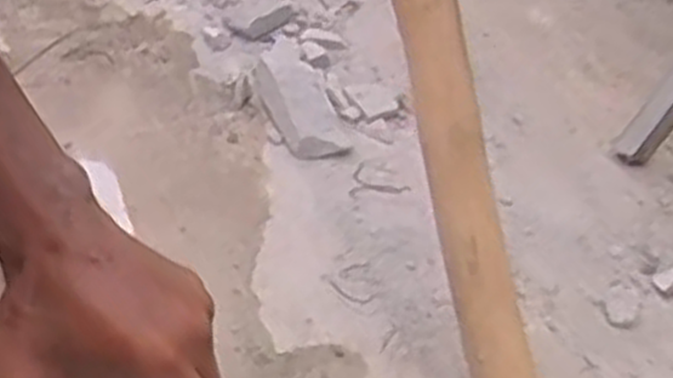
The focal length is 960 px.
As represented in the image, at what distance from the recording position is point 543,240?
1207mm

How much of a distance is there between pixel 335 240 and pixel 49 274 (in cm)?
73.3

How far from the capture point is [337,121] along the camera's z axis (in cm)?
127.5

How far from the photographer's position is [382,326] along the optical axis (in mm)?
1052

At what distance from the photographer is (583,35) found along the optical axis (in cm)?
156.6

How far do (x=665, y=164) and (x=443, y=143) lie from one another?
55.8cm

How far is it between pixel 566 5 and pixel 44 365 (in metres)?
1.363

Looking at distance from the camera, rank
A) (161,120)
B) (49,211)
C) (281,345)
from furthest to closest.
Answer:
(161,120) → (281,345) → (49,211)

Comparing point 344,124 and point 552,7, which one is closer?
point 344,124

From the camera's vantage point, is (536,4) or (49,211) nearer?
(49,211)

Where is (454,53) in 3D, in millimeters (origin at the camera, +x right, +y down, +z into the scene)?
(108, -126, 938)

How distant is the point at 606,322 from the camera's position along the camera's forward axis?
111.8cm

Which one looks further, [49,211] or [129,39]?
[129,39]

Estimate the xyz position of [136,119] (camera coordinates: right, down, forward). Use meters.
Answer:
(-0.259, -0.091, 1.238)

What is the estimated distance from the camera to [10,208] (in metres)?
0.417

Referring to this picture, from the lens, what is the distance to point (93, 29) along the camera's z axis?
4.430 ft

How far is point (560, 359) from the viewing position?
108.4 centimetres

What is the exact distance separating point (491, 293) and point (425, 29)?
25.8 cm

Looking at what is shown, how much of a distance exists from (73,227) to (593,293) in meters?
0.832

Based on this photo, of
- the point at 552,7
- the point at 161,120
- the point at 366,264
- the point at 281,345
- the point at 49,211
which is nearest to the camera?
the point at 49,211

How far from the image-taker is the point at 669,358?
1090 millimetres

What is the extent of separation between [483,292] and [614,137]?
1.650 ft

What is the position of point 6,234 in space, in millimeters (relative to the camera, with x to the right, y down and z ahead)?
(-148, 20, 418)
